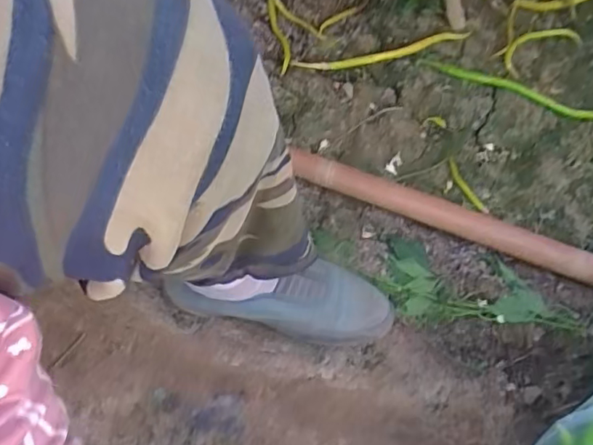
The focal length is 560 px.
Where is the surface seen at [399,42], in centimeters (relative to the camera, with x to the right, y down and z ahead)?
(13.8, -24.1, 75.1)

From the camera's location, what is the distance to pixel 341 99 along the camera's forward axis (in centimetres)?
72.2

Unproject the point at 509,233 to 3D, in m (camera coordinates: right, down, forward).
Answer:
(0.230, 0.012, 0.604)

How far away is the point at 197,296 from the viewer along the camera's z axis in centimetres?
53.6

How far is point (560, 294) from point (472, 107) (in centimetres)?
25.3

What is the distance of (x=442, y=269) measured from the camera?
63.5 cm

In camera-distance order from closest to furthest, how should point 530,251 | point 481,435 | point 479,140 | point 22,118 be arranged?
point 22,118 → point 481,435 → point 530,251 → point 479,140

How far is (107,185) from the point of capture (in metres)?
0.166

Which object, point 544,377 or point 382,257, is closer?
point 544,377

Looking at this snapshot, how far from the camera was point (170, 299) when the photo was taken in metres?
0.583

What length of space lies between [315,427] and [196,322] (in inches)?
6.24

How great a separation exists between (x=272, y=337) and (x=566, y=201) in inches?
15.08

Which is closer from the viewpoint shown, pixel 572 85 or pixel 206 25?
pixel 206 25

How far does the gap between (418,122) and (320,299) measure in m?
0.294

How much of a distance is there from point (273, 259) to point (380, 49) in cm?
43.6

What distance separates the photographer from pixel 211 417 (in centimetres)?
52.2

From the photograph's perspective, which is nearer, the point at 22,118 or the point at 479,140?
the point at 22,118

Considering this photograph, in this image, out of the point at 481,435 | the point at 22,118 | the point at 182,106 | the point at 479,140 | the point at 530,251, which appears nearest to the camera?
the point at 22,118

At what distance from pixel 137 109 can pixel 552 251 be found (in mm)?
547

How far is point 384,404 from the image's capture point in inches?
21.20

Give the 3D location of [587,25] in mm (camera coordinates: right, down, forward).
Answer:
(393, -265, 756)

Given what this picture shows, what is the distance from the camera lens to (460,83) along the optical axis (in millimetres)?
715

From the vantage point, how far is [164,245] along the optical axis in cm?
20.6
